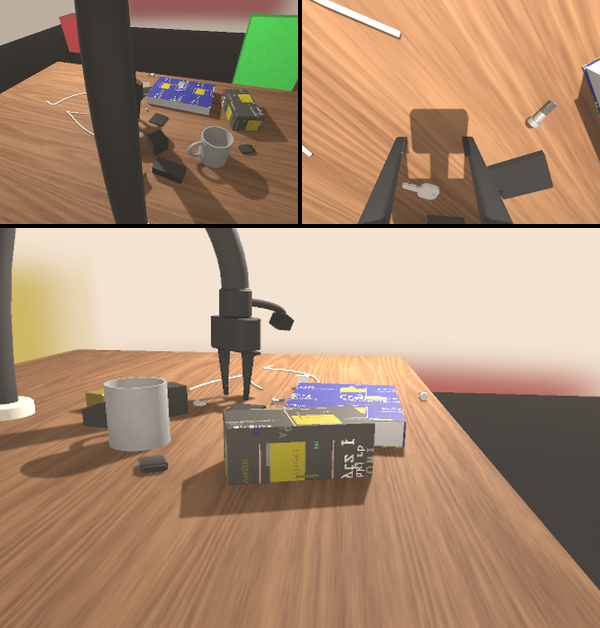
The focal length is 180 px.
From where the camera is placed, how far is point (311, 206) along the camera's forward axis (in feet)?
0.68

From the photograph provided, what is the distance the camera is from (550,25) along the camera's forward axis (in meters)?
0.11

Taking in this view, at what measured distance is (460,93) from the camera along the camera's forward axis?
0.446 ft

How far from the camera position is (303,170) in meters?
0.17

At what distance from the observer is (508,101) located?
0.14 metres

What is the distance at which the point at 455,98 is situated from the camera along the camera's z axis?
0.453 ft

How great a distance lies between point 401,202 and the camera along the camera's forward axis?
8.25 inches

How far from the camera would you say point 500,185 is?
0.19m

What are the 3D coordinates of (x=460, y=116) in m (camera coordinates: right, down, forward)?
(0.006, 0.003, 0.147)

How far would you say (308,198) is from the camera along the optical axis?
0.653 feet
